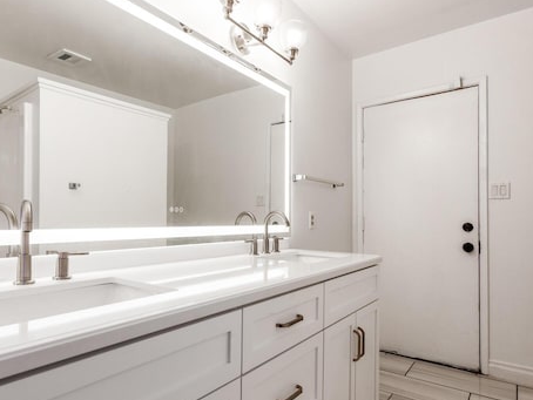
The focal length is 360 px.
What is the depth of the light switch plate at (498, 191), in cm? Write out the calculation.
Endpoints: (488, 191), (511, 191)
Real size ~ 14.2 cm
Size in pixels = 511 - 488 = 23 px
Depth = focal length * real size / size in pixels = 360 * 14.2 / 23 = 222.3 cm
